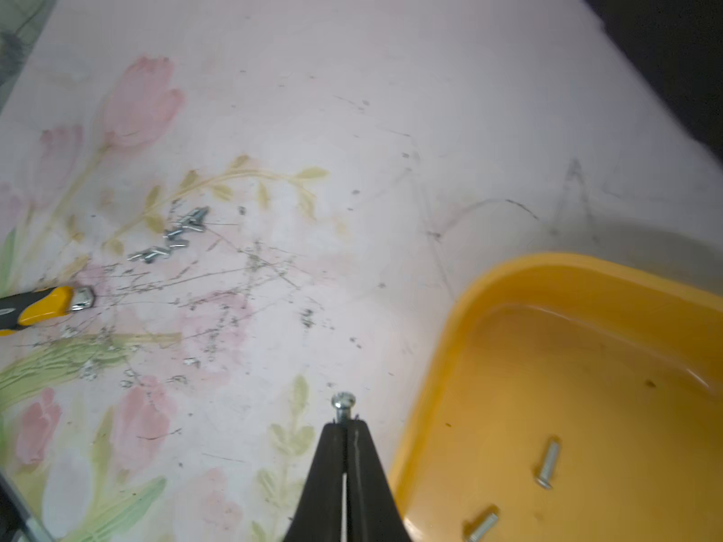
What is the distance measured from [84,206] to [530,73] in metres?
0.44

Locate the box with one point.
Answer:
(521, 277)

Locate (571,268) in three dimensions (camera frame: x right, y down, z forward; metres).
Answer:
(0.093, -0.001, 0.143)

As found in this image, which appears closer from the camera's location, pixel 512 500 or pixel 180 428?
pixel 512 500

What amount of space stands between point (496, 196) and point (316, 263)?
0.14 metres

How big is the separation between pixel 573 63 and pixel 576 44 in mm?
14

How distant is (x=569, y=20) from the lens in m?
0.23

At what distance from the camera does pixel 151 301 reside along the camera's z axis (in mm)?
272

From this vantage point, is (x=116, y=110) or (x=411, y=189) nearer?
(x=411, y=189)

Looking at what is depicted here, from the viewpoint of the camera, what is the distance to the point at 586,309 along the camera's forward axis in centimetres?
18.3

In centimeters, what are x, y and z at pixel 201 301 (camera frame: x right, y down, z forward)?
(-14.2, 2.4, 25.9)

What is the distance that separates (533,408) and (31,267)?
49.7 cm

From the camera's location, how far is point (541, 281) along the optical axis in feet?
0.54

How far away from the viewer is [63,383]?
280mm

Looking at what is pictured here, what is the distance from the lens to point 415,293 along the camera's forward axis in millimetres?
220

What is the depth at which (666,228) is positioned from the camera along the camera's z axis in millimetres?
193

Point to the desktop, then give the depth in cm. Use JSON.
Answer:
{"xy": [335, 117], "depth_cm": 25.8}

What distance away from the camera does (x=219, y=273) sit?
0.26 m

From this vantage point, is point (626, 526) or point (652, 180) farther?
point (652, 180)

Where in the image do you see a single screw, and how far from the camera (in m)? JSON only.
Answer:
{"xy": [344, 403], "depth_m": 0.102}
